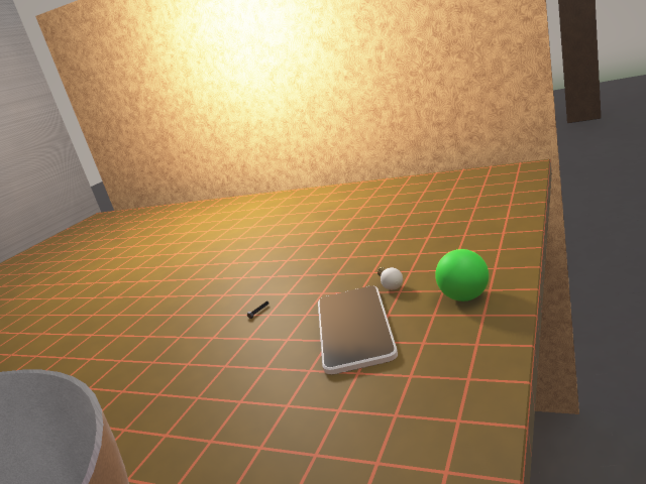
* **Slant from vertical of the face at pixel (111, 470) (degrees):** 1
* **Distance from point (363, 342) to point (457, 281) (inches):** 4
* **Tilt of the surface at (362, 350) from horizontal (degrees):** 0
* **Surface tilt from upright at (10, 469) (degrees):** 12
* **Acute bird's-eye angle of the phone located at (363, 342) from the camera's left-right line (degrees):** 88
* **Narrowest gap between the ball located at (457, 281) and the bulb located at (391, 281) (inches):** 2
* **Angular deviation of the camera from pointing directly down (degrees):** 69
